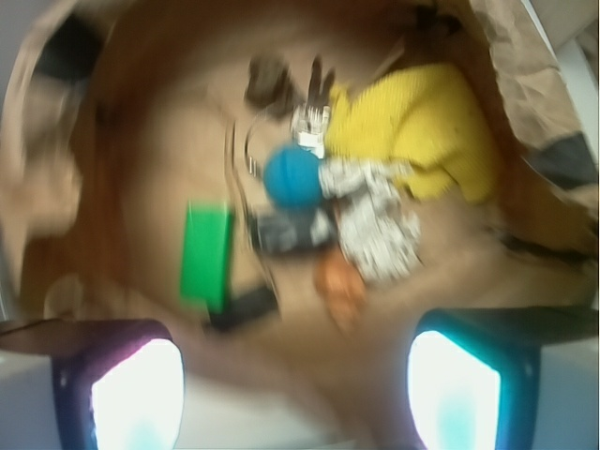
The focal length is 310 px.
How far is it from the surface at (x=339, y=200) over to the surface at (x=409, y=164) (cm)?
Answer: 4.9
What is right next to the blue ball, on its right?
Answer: A crumpled white item
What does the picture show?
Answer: A blurry view from above of assorted small objects on a brown, paper-like surface, with two glowing gripper fingers at the bottom.
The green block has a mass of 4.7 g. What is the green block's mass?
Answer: 4.7 g
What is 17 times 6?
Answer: 17 times 6 is 102.
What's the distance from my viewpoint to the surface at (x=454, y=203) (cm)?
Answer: 19.9
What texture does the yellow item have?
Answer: Ribbed, like knit fabric
